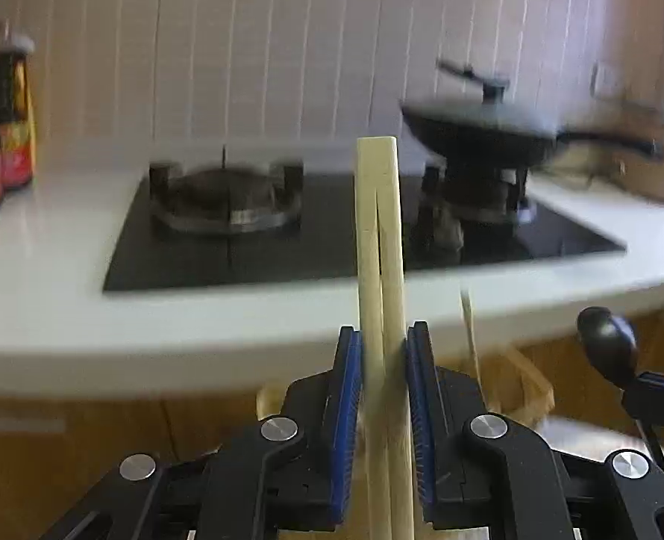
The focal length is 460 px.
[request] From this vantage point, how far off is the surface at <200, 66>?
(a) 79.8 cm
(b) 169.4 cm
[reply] a
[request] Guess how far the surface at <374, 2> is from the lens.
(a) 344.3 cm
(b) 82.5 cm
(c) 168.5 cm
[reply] b
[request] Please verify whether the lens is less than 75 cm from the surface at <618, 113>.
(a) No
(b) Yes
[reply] a
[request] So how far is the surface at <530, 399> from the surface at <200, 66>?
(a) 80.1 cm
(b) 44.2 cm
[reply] a
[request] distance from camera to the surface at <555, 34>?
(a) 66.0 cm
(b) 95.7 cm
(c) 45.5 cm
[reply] b
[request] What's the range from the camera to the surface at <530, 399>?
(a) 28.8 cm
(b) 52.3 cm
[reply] a
